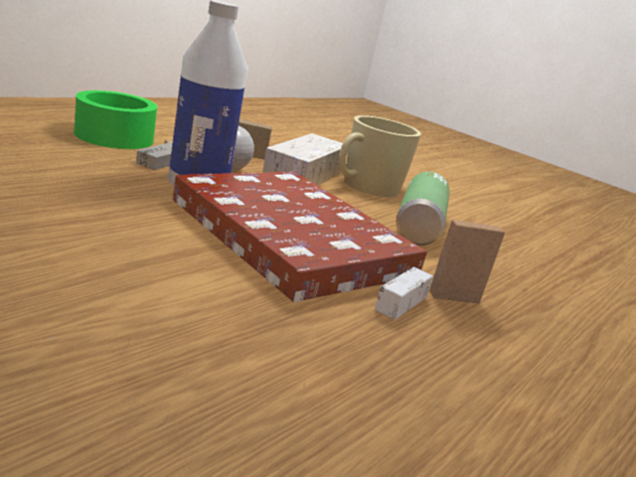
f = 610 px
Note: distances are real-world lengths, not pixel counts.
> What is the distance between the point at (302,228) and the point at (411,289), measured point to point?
12.1 centimetres.
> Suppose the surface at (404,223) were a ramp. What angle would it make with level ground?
90 deg.
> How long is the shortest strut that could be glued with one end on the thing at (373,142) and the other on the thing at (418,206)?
2.5 centimetres.
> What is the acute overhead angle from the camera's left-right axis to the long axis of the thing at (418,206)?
76 deg.
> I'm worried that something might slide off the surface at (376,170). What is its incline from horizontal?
85 deg.
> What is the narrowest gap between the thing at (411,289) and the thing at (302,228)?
1.4 centimetres.
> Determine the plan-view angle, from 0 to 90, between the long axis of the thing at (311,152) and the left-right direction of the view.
66 deg.
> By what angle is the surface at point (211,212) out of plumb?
0 deg.
